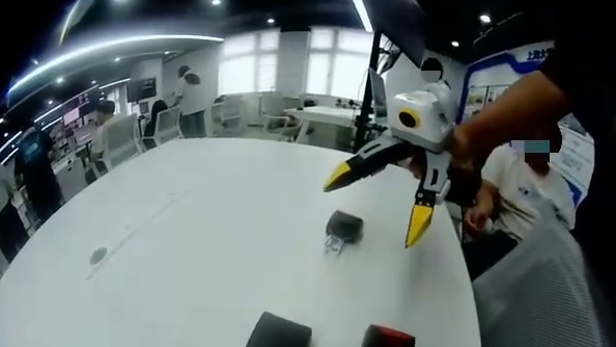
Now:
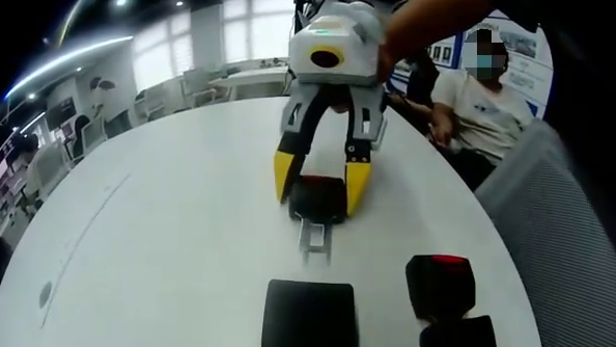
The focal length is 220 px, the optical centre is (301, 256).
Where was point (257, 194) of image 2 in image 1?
[284, 245]
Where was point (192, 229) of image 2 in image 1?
[230, 256]
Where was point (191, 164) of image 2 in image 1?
[244, 200]
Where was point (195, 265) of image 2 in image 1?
[225, 283]
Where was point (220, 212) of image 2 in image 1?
[254, 250]
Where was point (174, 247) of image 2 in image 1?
[214, 265]
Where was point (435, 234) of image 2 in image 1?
[410, 312]
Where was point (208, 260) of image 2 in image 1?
[235, 282]
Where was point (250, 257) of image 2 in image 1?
[262, 290]
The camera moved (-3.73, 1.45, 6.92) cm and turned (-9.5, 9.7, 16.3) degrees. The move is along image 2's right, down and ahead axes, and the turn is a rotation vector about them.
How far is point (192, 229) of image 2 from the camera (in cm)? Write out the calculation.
In image 1: (230, 256)
Lens distortion: too large to triangulate
Depth by eye ≈ 19.0 cm
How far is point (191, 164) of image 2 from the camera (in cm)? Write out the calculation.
In image 1: (244, 200)
Lens distortion: too large to triangulate
Depth by eye ≈ 27.3 cm
